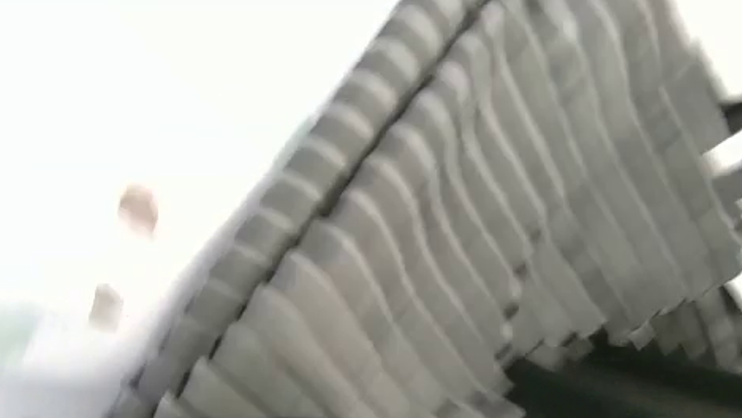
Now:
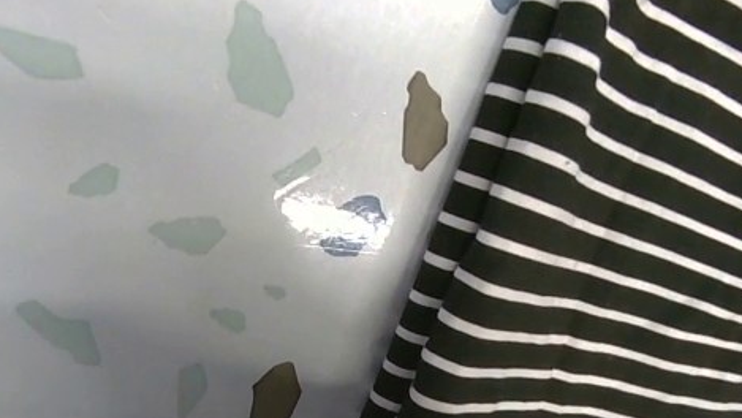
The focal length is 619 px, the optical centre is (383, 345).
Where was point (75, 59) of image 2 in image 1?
out of view
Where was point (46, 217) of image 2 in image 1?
out of view
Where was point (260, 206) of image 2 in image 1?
out of view
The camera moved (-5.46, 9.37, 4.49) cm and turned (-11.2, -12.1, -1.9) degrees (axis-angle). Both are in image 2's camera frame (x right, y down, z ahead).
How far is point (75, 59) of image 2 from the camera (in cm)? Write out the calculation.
In image 1: out of view, so can't triangulate
Depth ≈ 9.9 cm
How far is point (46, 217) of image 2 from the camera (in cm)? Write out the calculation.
In image 1: out of view, so can't triangulate
Depth ≈ 10.8 cm
